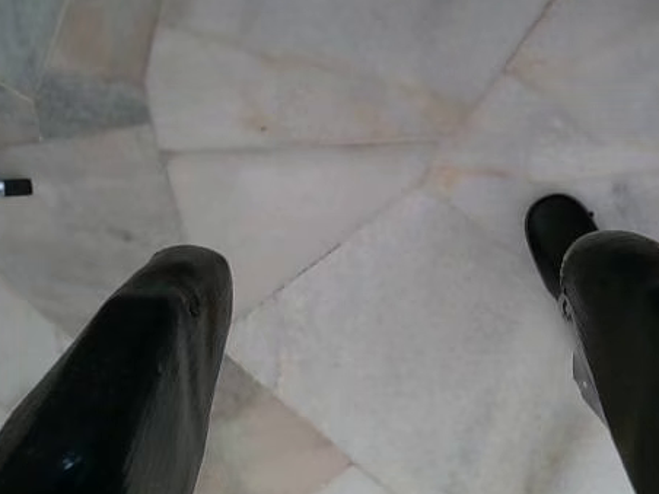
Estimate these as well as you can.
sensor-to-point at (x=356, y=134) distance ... 649 mm
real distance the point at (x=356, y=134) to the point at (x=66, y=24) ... 394 mm
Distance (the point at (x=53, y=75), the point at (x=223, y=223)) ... 293 mm
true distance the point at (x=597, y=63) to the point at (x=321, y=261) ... 359 mm
